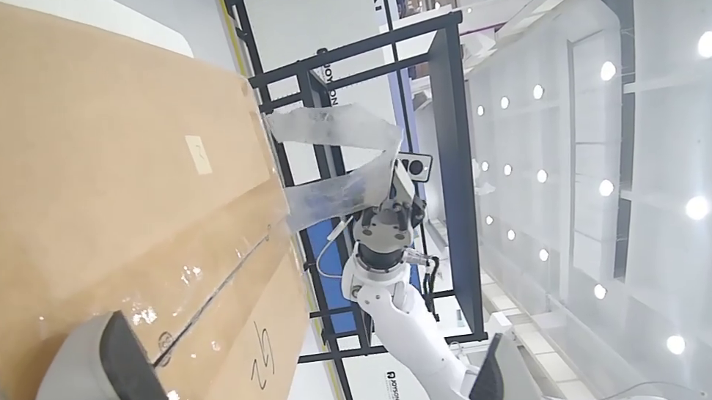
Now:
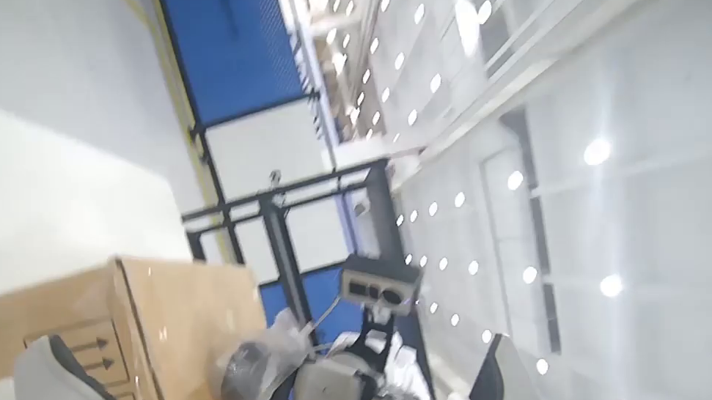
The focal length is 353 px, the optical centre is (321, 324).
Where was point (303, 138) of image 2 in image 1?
[358, 6]
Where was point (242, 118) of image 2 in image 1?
out of view
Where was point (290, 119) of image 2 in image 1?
out of view
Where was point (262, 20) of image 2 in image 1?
out of view
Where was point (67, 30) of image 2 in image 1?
out of view
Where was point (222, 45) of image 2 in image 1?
out of view
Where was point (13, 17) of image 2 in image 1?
out of view
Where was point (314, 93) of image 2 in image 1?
out of view
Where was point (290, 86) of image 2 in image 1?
out of view
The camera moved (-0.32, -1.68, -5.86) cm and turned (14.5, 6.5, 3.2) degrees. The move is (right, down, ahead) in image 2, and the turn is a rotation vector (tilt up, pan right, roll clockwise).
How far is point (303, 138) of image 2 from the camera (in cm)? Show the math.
In image 1: (358, 6)
Lens distortion: too large to triangulate
Depth by eye: about 273.9 cm
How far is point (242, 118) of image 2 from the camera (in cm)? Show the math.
In image 1: out of view, so can't triangulate
Depth by eye: about 273.3 cm
